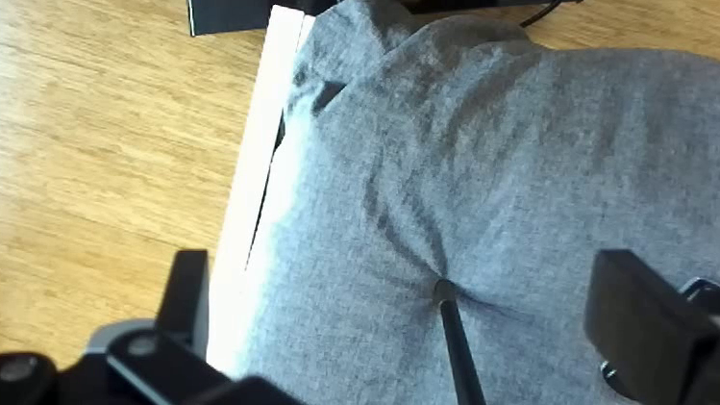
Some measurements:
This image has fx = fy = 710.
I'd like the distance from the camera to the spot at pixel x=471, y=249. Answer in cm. It's roughly 82.0 cm from the lens.
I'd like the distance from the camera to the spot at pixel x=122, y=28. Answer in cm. It's roughly 121.3 cm from the lens.
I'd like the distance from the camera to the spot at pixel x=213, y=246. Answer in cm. It's roughly 127.0 cm from the lens.
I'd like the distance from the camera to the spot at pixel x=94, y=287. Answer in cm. It's roughly 127.9 cm from the lens.
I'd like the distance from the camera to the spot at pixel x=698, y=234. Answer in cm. It's roughly 79.7 cm from the lens.
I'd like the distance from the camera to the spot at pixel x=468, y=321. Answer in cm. It's roughly 83.3 cm from the lens.
